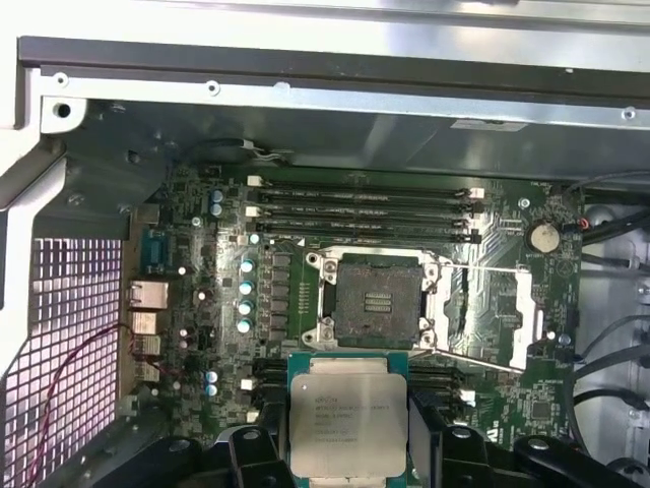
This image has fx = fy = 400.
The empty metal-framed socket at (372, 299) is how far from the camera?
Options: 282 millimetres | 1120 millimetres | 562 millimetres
282 millimetres
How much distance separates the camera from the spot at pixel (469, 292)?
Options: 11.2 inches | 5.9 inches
11.2 inches
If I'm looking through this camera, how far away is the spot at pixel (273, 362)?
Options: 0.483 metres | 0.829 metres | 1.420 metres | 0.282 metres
0.282 metres
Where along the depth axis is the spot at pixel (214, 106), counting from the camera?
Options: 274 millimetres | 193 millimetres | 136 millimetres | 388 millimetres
136 millimetres
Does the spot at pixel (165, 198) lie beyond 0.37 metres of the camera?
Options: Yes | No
No
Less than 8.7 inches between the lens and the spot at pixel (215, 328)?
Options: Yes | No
No
